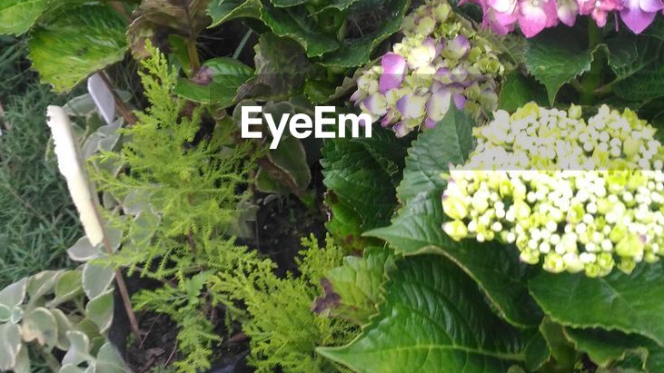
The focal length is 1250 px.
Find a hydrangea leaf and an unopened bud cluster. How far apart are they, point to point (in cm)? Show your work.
Hydrangea leaf: pixel (432, 220), depth ≈ 66.9 cm
Unopened bud cluster: pixel (567, 189), depth ≈ 63.6 cm
Difference across the image ≈ 7.0 cm
Depth difference = 66.9 - 63.6 = 3.3 cm
Straight-line distance = √(difference across the image² + depth difference²) = √(7.0² + 3.3²) = 7.7 cm
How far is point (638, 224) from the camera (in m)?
0.624
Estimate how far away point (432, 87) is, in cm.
82.4
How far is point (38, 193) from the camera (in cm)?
120.0
